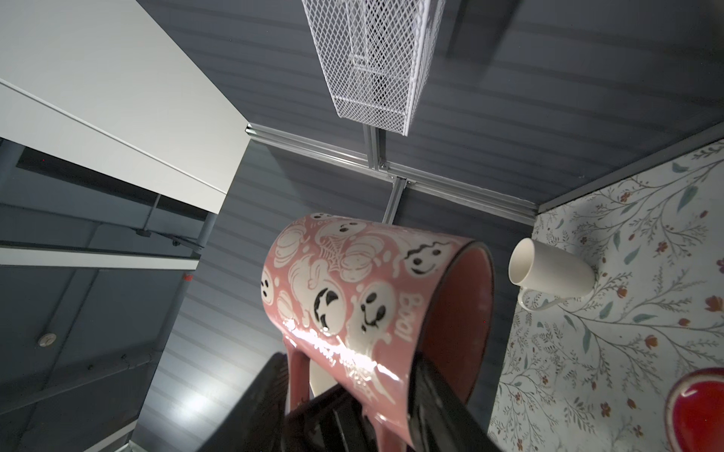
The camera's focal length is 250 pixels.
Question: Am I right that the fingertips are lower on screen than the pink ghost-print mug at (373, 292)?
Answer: Yes.

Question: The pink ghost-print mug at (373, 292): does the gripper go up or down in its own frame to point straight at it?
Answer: You'd move up.

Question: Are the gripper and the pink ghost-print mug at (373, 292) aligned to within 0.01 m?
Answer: no

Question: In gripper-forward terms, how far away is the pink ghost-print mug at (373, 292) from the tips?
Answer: Estimated 0.3 in.

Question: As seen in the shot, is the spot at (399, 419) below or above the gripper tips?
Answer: In the shot, the spot at (399, 419) is below the gripper tips.

